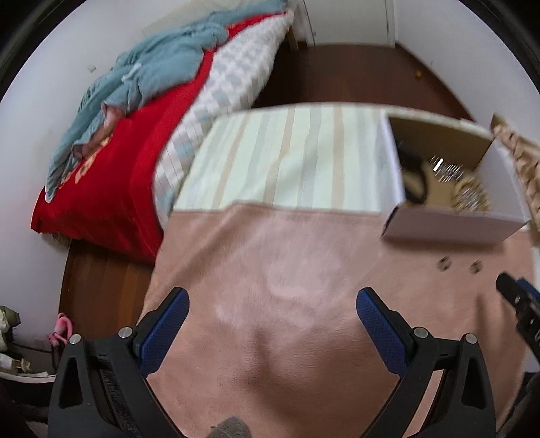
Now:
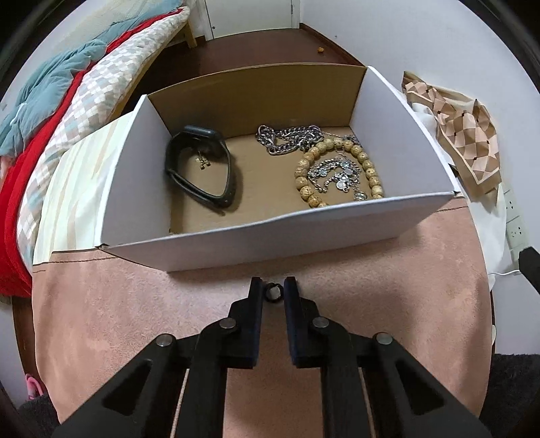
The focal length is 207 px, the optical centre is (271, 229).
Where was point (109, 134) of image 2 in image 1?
[289, 117]
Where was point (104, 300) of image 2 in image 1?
[312, 252]
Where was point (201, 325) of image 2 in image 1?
[403, 276]
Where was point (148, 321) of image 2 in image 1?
[360, 271]
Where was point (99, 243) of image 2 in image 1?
[402, 201]
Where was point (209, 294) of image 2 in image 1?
[410, 256]
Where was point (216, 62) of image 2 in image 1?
[322, 69]
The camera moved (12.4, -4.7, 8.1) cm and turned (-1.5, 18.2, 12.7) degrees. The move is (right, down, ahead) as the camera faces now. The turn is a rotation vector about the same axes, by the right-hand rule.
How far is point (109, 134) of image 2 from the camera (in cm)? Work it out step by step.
Same point in image 1: (289, 117)
Lens distortion: too large to triangulate
Depth ≈ 20.5 cm
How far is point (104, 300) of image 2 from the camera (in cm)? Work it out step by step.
Same point in image 1: (312, 252)
Lens distortion: too large to triangulate
Depth ≈ 12.9 cm
